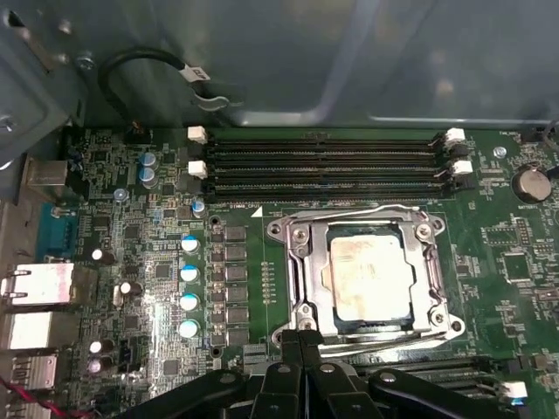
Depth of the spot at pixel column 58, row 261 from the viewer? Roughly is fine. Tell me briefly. 17 centimetres from the camera.
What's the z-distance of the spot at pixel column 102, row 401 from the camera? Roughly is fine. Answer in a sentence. It's 14 centimetres away.
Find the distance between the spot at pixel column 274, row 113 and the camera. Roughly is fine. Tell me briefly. 20 centimetres, roughly.
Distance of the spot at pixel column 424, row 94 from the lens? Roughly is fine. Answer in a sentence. I'd say 19 centimetres.
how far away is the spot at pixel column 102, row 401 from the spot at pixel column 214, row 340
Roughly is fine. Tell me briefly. About 5 centimetres apart.
